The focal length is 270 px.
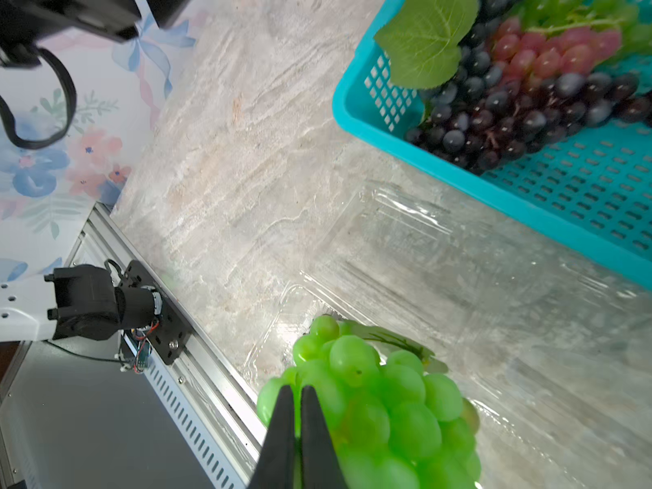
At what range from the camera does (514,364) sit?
0.909 ft

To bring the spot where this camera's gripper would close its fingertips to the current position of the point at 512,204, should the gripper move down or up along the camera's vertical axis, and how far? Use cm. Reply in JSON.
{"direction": "up", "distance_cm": 7.7}

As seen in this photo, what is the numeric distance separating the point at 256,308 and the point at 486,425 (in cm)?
29.4

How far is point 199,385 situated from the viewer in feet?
1.344

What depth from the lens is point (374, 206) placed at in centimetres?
35.4

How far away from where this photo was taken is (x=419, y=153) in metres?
0.230

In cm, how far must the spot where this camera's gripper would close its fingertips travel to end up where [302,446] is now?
3.4

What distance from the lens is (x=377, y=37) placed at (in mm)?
242

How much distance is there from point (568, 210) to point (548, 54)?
0.132 meters

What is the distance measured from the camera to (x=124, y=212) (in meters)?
0.560

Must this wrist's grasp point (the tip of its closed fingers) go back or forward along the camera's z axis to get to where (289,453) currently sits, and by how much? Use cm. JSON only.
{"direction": "back", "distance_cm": 3.3}

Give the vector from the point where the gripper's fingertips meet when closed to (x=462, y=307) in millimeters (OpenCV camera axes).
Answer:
(149, 12, 206)

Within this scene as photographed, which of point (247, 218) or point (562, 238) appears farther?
point (247, 218)

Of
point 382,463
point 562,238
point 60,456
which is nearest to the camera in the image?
point 382,463

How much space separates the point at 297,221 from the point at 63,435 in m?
0.620

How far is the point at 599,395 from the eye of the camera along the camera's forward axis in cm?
25.3

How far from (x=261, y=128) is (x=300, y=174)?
0.115 m

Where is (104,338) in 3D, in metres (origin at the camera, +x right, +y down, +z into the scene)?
(-0.314, 0.124, 0.369)

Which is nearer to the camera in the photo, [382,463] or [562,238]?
[382,463]

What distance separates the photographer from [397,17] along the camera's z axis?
0.775 ft

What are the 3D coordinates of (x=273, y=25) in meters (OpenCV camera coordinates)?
(-0.093, -0.357, 0.474)

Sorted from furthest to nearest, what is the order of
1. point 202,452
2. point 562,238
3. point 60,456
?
point 60,456 → point 202,452 → point 562,238

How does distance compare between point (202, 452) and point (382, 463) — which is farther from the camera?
point (202, 452)

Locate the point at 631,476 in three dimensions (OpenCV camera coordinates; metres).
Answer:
(0.247, 0.175, 0.238)

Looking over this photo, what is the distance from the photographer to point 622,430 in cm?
24.4

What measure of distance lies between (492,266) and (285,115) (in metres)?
0.348

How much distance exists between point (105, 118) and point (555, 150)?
2.453 feet
